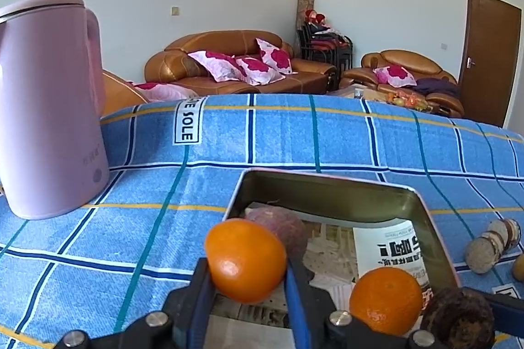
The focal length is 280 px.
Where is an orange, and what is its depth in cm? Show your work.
Pixel: (247, 259)
Edges: (237, 218), (258, 301)
Size in pixels = sqrt((258 - 237)^2 + (301 - 218)^2) = 86 px
Physical size ≈ 3.5 cm
Distance from the camera = focal length * physical size / size in pixels = 280 * 3.5 / 86 = 11.4 cm
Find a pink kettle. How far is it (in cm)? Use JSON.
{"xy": [39, 55], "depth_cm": 17.0}
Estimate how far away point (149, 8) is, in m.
1.930
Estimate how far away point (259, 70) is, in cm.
231.3
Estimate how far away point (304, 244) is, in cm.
17.3
